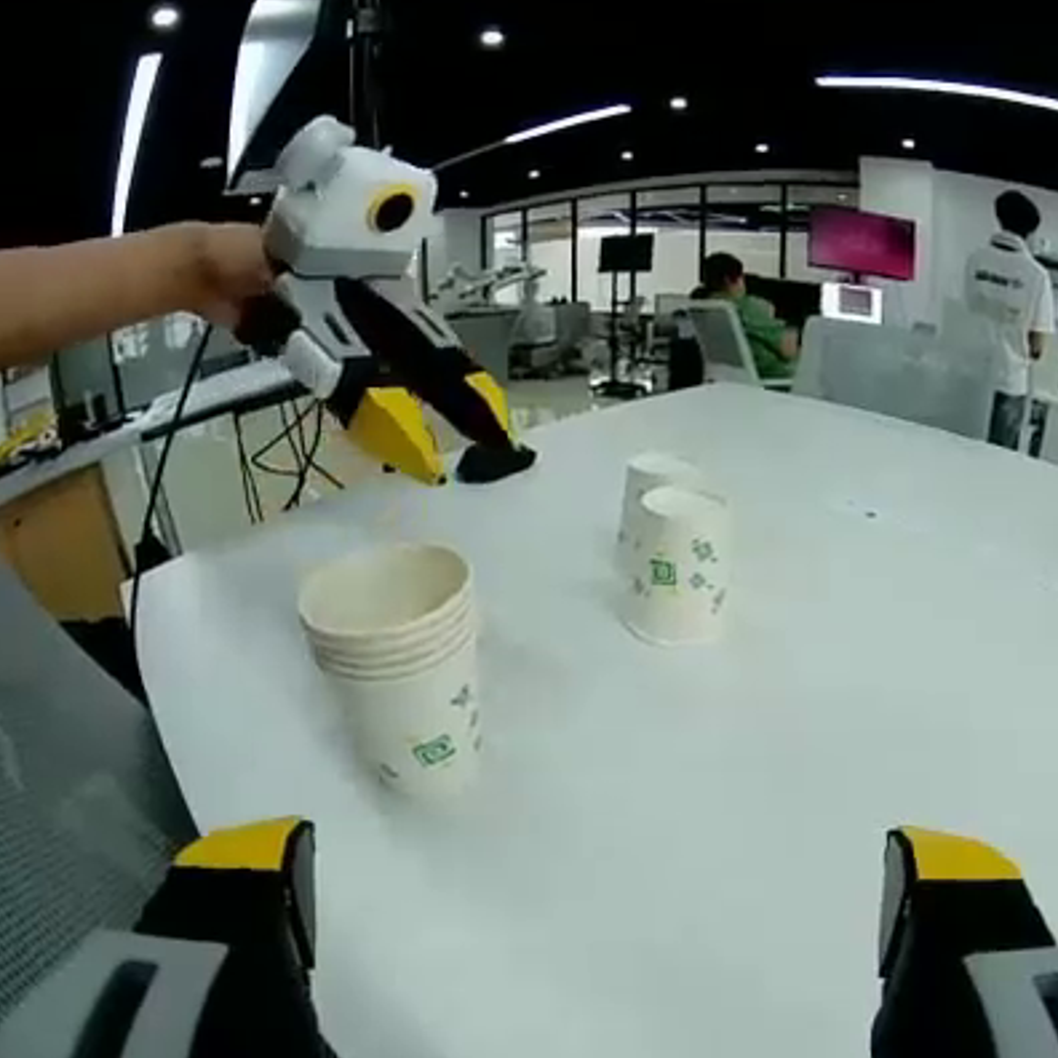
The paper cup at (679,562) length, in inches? About 3.8 in, I think.
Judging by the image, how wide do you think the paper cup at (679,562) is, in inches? That'd be about 2.5 in.
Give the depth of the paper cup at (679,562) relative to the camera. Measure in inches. The camera is 13.0 in from the paper cup at (679,562).
